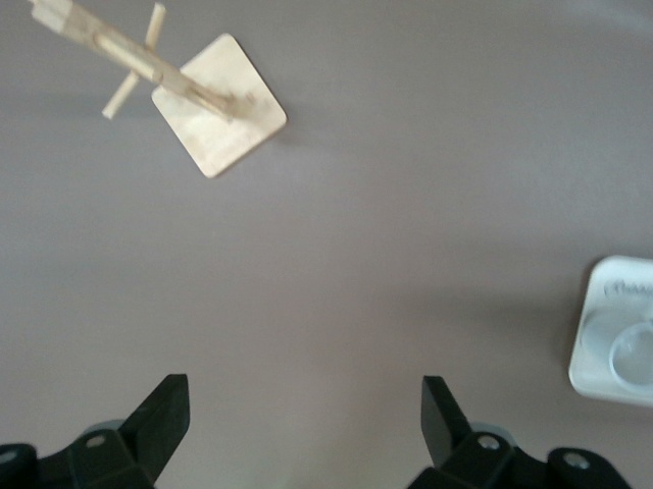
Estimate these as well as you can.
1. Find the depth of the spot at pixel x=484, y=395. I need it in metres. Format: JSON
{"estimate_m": 0.645}
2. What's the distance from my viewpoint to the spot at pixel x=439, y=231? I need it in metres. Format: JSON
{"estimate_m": 0.616}
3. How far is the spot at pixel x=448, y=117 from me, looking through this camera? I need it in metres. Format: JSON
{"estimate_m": 0.593}
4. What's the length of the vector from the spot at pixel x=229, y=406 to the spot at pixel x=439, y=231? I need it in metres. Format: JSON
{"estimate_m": 0.467}
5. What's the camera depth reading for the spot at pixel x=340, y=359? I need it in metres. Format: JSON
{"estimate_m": 0.659}
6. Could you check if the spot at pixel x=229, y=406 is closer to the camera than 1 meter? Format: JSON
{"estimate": true}
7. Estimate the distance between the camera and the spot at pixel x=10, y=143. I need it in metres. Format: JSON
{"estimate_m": 0.660}
